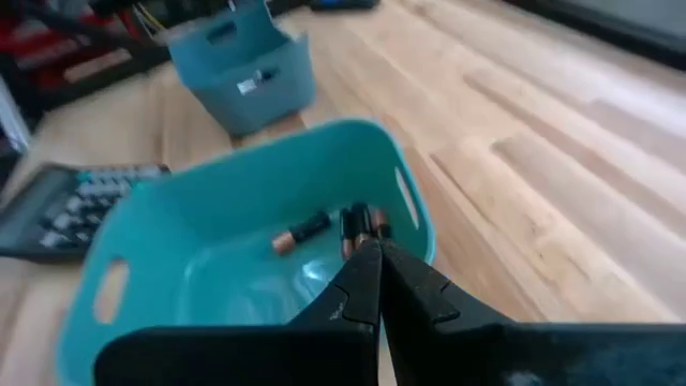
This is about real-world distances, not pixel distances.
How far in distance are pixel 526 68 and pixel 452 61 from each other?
8.3 cm

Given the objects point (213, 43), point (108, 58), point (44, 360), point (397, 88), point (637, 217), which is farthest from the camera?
point (108, 58)

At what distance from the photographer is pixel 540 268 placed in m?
0.228

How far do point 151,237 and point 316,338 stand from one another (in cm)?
27.3

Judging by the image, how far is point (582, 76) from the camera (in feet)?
1.120

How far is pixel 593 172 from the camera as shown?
266mm

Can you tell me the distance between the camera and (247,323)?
25.1 centimetres

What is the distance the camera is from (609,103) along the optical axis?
1.013 ft

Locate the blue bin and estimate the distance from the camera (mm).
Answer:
(241, 70), 349 mm

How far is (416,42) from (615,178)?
0.306 m

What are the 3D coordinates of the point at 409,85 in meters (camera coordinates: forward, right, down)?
(0.405, 0.071, -0.127)

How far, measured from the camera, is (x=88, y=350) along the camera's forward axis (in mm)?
188

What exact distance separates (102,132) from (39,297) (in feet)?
0.951

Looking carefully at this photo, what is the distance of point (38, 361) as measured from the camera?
273 millimetres

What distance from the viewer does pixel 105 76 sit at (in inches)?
25.12

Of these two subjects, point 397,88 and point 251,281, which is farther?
point 397,88

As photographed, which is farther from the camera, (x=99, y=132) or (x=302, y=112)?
(x=99, y=132)

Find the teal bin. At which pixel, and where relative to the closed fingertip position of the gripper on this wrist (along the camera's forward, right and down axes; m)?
[214, 214], offset (0.175, -0.120, -0.002)

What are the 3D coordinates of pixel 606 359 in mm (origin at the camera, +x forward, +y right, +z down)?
(35, 26, 17)
